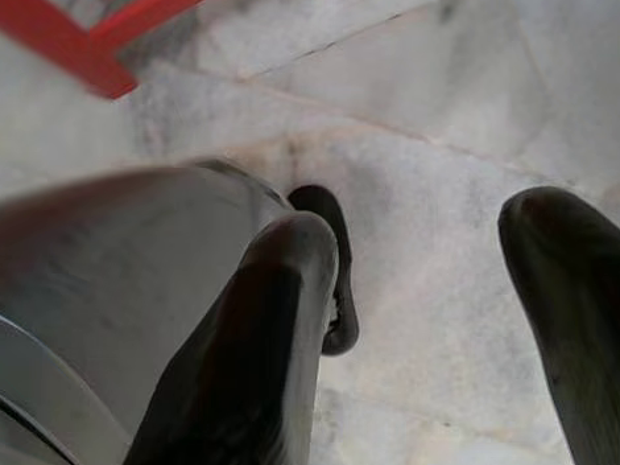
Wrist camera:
The distance from the camera to the point at (48, 17) is 46.8 cm.
The 3D distance between the point at (153, 406) and the point at (133, 153) comes to 62.4 cm.
The actual distance between the point at (434, 135) and the point at (367, 186) is close to 9.7 cm.
Relative to the camera, the point at (133, 153) sits at a depth of 64.7 cm.
